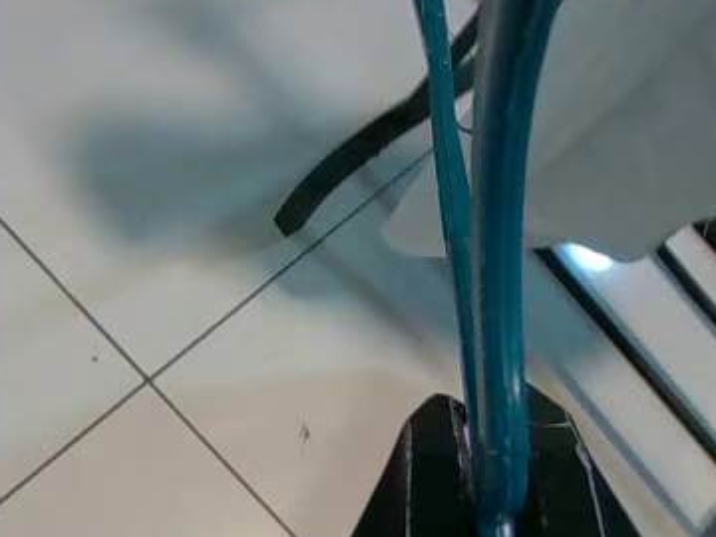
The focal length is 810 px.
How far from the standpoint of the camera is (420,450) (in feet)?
0.27

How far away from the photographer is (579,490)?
77mm

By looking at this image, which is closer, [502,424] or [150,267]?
[502,424]

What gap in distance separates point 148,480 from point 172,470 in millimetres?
20

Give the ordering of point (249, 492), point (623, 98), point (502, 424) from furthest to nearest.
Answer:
point (249, 492) → point (623, 98) → point (502, 424)

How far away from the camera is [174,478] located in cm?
67.4

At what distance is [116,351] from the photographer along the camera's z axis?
2.303 ft

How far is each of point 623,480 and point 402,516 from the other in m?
0.80

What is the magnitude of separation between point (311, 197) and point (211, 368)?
18.1 cm

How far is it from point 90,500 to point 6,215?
25.5cm

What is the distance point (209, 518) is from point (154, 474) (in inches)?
2.29

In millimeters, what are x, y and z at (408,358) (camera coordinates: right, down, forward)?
(49, 89, 781)

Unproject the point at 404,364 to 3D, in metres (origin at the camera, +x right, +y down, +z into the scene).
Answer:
(0.045, 0.094, 0.778)

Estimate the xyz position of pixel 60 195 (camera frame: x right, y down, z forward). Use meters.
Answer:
(-0.263, -0.063, 0.742)

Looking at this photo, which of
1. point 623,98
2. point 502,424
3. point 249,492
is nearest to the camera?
point 502,424

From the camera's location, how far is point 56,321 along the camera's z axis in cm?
69.8

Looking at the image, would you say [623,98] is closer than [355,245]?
Yes

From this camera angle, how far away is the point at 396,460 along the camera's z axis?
8.1cm

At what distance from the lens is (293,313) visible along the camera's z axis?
764 millimetres

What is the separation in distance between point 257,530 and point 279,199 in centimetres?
31.5

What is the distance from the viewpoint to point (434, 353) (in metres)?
0.79

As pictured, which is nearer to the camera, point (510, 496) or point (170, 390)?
point (510, 496)

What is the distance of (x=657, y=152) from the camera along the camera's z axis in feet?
1.57
